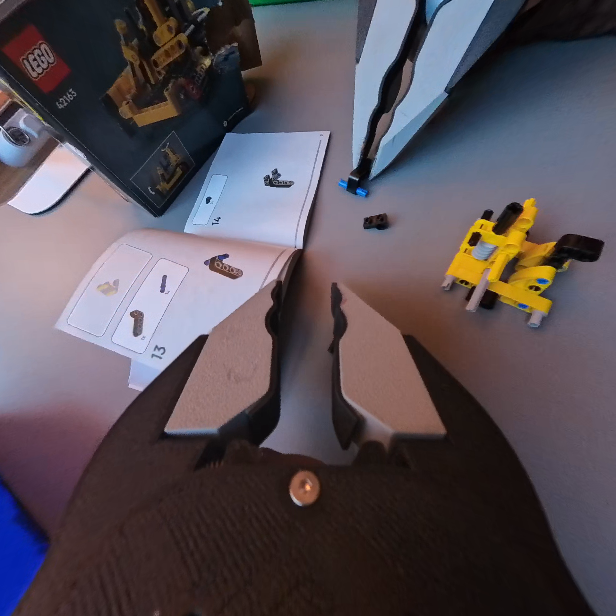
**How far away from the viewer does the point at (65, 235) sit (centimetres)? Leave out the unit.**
24.0

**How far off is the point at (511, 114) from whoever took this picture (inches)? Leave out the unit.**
7.9

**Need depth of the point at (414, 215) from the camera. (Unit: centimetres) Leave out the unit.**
18.5

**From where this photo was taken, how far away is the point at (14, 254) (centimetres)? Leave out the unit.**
24.3

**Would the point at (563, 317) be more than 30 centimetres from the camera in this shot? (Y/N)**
N.

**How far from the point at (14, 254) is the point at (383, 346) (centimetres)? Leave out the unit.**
34.5

